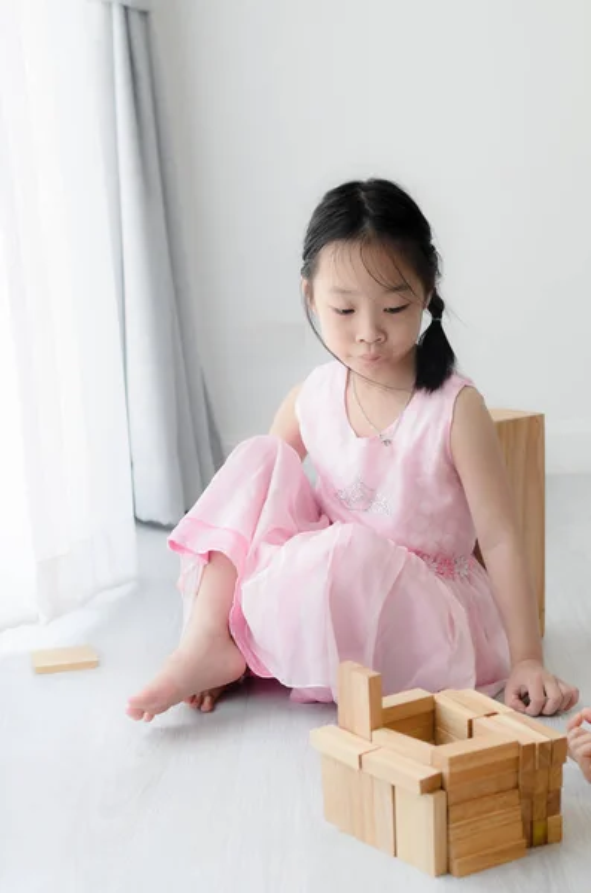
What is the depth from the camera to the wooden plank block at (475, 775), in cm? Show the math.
Opposite edges: (443, 783), (518, 775)
True size parallel to the image plane ~ 6.8 cm
Apparent size = sqrt((518 - 443)**2 + (783 - 775)**2) = 75 px
Focal length ~ 1250 px
Distance from the camera = focal length * true size / apparent size = 1250 * 6.8 / 75 = 113.3 cm
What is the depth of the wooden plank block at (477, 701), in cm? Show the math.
Opposite edges: (434, 695), (511, 710)
True size parallel to the image plane ~ 7.9 cm
Apparent size = sqrt((511 - 434)**2 + (710 - 695)**2) = 78 px
Distance from the camera = focal length * true size / apparent size = 1250 * 7.9 / 78 = 126.6 cm
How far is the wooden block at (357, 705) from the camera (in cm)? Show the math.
Opposite edges: (361, 665), (360, 737)
True size parallel to the image plane ~ 7.1 cm
Apparent size = sqrt((361 - 360)**2 + (737 - 665)**2) = 72 px
Distance from the camera = focal length * true size / apparent size = 1250 * 7.1 / 72 = 123.3 cm
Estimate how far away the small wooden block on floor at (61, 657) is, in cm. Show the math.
Opposite edges: (32, 663), (98, 655)
True size parallel to the image plane ~ 9.7 cm
Apparent size = sqrt((98 - 32)**2 + (663 - 655)**2) = 66 px
Distance from the camera = focal length * true size / apparent size = 1250 * 9.7 / 66 = 183.7 cm
